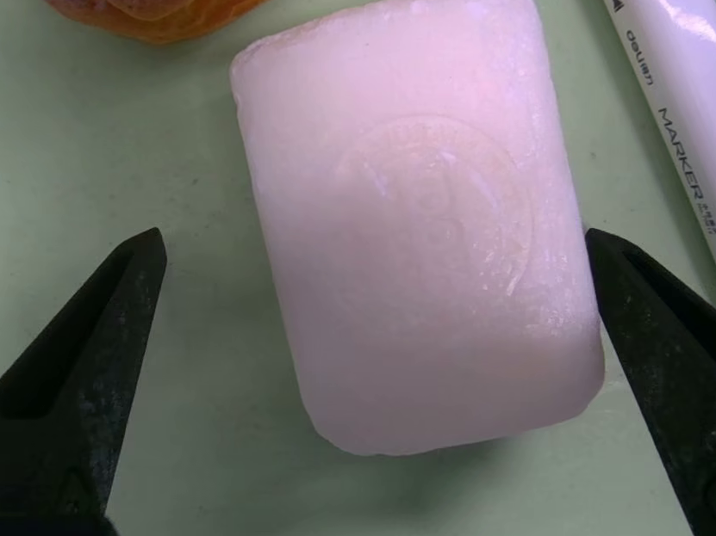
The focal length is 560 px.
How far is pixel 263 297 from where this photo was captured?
13.1 cm

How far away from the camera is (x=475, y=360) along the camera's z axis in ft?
0.35

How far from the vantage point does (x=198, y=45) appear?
4.96 inches

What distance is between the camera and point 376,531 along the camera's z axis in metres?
0.14

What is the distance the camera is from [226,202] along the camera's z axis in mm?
129

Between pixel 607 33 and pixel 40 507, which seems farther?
pixel 607 33

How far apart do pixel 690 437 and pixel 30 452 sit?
0.10 meters

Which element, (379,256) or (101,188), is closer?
(379,256)

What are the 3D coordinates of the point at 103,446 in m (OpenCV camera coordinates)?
(-0.040, 0.028, 0.085)

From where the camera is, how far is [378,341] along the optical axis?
105 mm

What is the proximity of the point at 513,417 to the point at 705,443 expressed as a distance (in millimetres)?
32

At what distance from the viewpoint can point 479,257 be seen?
0.10 metres

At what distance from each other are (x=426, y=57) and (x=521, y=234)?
0.04m

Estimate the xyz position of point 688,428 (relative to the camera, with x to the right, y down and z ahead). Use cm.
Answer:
(5.1, 2.5, 8.8)

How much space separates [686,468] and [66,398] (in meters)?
0.09

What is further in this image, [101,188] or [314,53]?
[101,188]

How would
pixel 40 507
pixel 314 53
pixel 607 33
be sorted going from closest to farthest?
pixel 40 507
pixel 314 53
pixel 607 33

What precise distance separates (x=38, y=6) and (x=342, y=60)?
8.0 cm

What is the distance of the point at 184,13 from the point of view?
105mm

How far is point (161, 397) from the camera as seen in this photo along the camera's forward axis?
0.439ft

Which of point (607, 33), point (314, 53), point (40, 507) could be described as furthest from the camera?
point (607, 33)

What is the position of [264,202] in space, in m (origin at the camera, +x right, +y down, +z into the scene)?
(-0.018, -0.012, 0.104)
